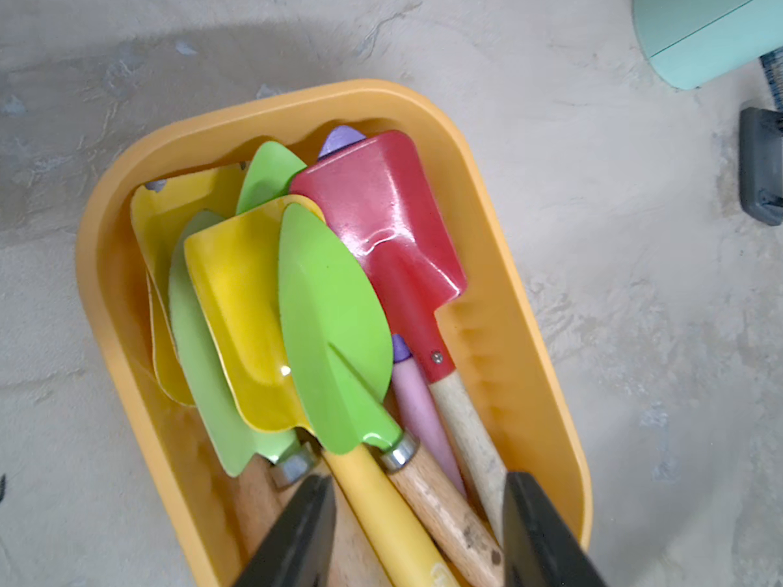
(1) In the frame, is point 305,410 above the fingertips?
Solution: yes
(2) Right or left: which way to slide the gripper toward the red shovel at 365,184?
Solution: left
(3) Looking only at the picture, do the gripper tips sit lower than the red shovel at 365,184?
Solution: yes
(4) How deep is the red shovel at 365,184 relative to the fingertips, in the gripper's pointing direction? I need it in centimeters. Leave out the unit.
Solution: 13.6
